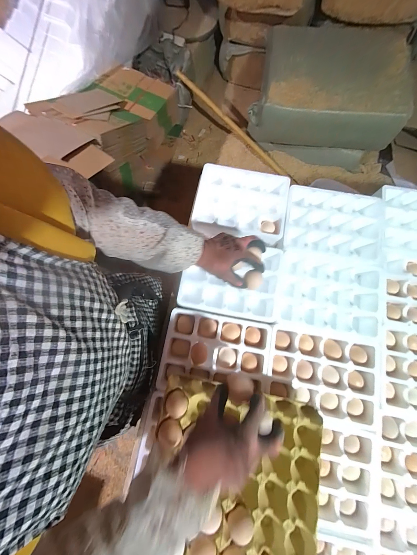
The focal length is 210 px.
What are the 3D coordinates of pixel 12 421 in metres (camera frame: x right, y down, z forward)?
(-0.144, 0.106, 0.156)

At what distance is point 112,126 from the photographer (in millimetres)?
867

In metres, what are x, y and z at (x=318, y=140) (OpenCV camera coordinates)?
(0.652, -0.815, 1.256)

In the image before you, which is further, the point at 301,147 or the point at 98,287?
the point at 301,147

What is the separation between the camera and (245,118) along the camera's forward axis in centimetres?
157.7

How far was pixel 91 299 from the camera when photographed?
0.781 feet

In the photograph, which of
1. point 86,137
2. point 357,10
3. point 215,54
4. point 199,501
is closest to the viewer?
point 199,501

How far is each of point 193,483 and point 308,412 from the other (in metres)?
0.263

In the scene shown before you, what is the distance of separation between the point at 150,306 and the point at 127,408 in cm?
21.5

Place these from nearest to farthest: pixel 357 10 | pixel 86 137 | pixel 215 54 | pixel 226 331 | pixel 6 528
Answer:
pixel 6 528, pixel 226 331, pixel 86 137, pixel 357 10, pixel 215 54

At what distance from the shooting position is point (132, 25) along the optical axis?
37.46 inches

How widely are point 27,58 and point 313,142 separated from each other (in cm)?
164.9

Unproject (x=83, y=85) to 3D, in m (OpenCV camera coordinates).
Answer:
(-0.587, -0.904, 0.994)

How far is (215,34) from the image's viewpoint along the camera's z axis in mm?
1345

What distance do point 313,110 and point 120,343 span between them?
1.364 meters

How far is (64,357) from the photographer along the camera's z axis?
0.194 meters

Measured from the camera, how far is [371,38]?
116.2cm

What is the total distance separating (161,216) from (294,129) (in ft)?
4.014

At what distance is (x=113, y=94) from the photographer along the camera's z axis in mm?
1008

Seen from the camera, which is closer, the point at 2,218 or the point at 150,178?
the point at 2,218

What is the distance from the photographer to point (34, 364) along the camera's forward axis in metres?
0.172

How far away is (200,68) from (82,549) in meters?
1.969

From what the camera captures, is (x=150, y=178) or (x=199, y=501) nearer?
(x=199, y=501)
